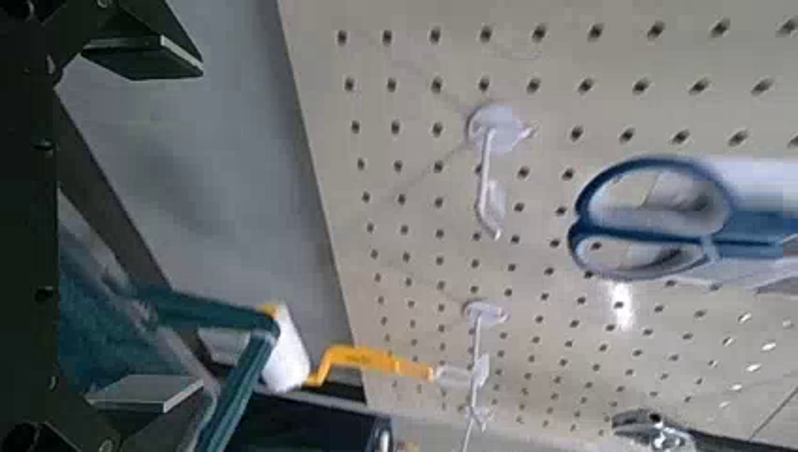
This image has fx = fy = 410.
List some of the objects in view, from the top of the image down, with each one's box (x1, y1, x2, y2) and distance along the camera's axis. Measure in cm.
beige pegboard: [280, 0, 798, 444]; 26.1 cm
white plastic hook: [467, 104, 533, 239]; 25.7 cm
blue scissors: [568, 156, 798, 281]; 17.7 cm
white plastic hook: [463, 299, 508, 328]; 36.4 cm
white cylindrical roll: [200, 305, 311, 392]; 34.0 cm
yellow plastic hook: [305, 345, 435, 386]; 34.4 cm

